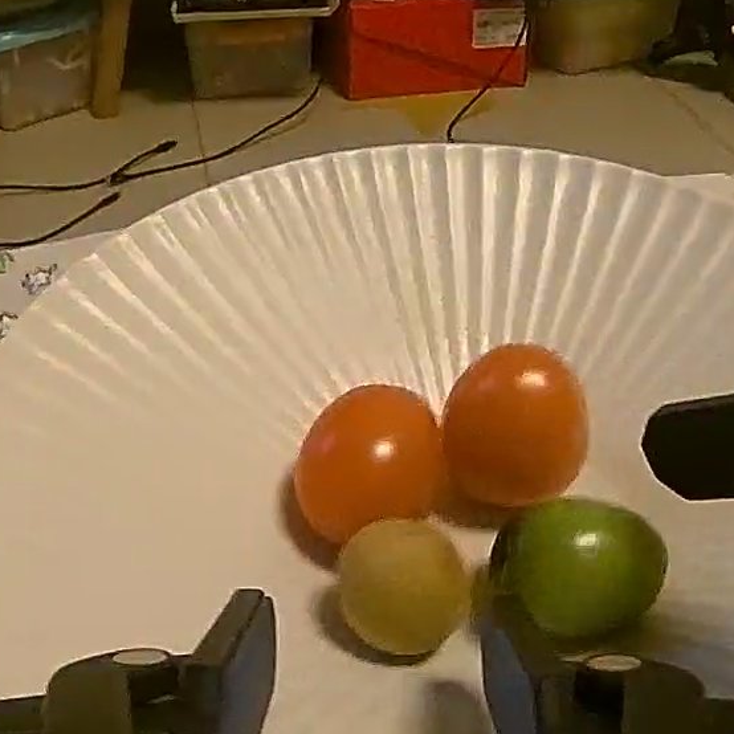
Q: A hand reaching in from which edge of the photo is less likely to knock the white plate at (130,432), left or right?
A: right
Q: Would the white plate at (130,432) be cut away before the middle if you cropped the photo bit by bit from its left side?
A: yes
